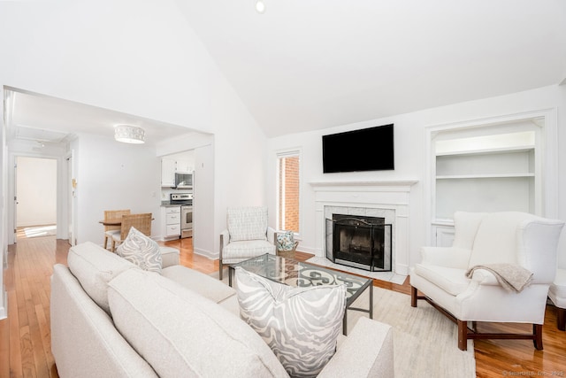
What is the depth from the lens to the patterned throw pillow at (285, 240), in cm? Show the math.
Edge pixels: (285, 230), (285, 251)
Actual size across the line of sight ≈ 32.7 cm
Size in the image = 251 - 230 = 21 px
Focal length ≈ 230 px
Depth = focal length * actual size / size in the image = 230 * 32.7 / 21 = 358.1 cm
